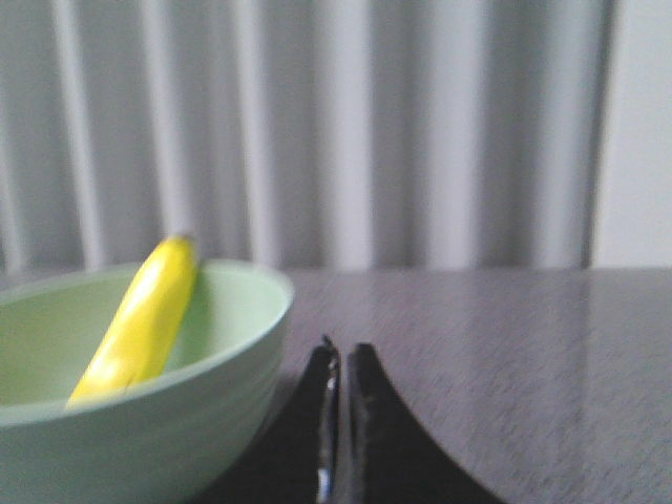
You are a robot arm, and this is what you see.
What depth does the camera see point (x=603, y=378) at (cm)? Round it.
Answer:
Maybe 37 centimetres.
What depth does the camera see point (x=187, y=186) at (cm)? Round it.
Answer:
Maybe 74 centimetres.
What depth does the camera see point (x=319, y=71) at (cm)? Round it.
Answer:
Maybe 67 centimetres.
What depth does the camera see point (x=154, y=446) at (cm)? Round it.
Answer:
Maybe 21 centimetres.
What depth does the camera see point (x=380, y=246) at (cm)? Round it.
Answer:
Maybe 69 centimetres.
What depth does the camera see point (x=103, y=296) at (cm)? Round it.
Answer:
Maybe 37 centimetres.
